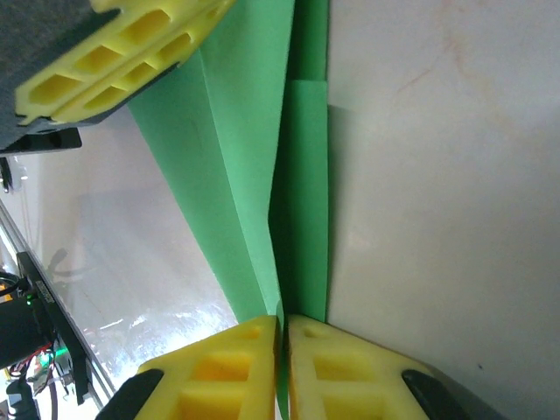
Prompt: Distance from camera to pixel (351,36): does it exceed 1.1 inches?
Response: Yes

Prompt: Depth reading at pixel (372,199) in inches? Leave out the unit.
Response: 2.8

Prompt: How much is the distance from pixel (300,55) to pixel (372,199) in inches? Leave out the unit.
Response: 1.4

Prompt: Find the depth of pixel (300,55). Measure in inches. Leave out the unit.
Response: 2.9

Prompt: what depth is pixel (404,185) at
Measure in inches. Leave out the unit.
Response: 2.5

